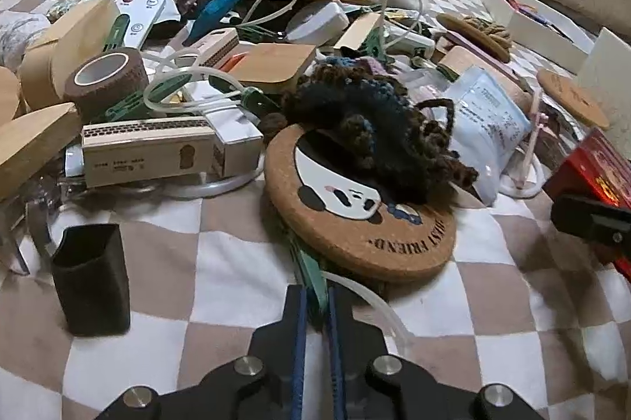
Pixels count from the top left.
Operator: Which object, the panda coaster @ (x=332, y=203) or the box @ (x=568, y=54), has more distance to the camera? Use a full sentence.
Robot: For the panda coaster @ (x=332, y=203) versus the box @ (x=568, y=54), the deeper object is the box.
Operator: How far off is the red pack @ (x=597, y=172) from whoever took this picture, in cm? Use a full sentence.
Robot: From where the picture was taken, the red pack @ (x=597, y=172) is about 13.8cm away.
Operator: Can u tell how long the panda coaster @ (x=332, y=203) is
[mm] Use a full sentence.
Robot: The longest side of the panda coaster @ (x=332, y=203) is approximately 86mm.
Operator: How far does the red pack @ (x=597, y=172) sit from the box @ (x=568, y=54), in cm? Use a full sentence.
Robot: A string stretched from the box @ (x=568, y=54) to the red pack @ (x=597, y=172) would measure 48.6cm.
